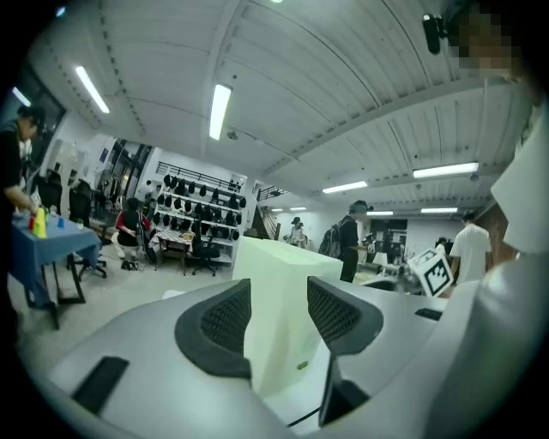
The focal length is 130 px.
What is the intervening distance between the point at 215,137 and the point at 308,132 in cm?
163.3

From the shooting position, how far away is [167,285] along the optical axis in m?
1.45

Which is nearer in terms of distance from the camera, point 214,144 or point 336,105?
point 336,105

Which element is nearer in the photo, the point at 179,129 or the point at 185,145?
the point at 179,129

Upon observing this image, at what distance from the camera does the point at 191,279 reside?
6.039ft

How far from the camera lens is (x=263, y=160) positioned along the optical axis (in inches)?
129.31

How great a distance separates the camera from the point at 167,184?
2261 millimetres

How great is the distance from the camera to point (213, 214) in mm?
2851

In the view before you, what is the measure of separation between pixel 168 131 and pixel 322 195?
5.06 metres

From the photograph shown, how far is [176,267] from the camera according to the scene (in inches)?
81.01

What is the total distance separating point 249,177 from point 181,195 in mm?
1975

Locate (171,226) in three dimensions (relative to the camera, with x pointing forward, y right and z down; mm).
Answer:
(2359, -2285, 228)

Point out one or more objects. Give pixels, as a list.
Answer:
- box (280, 275)

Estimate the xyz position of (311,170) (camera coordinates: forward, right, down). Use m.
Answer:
(3.260, 0.933, -1.224)

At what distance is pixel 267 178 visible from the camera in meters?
4.04

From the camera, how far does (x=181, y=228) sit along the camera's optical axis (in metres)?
2.45

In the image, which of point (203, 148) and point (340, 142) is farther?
point (203, 148)

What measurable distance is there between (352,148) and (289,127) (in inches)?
49.33
